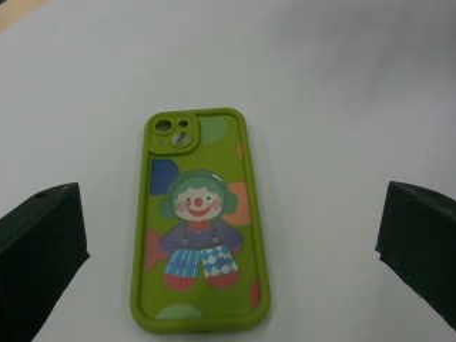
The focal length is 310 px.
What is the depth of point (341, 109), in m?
0.245
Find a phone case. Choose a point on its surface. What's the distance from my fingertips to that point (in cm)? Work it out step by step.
Where the fingertips would meet: at (232, 192), depth ≈ 11.4 cm
Phone case: at (198, 284), depth ≈ 16.8 cm
Ahead = object depth − fingertip depth = 16.8 − 11.4 = 5.4 cm
Right of the fingertips ≈ -1.4 cm
Down from the fingertips ≈ 5.4 cm
Straight-line distance = √(ahead² + right² + down²) = √(5.4² + (-1.4)² + 5.4²) = 7.8 cm
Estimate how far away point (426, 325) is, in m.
0.158
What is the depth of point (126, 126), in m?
0.250
